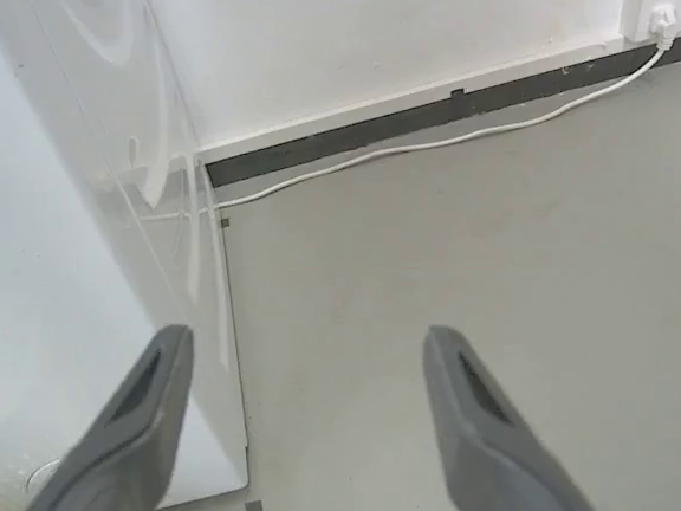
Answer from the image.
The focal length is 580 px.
relative depth the spot at (544, 411) wrt the spot at (85, 193) = 25.2 cm
the spot at (92, 271) depth estimate = 35.9 cm
the spot at (368, 508) to the spot at (92, 271) dist = 34.4 cm
the spot at (368, 508) vs the spot at (594, 363) closest = the spot at (368, 508)
lens-to-spot at (32, 108) distance = 30.1 cm
the spot at (247, 17) z-depth = 79.9 cm
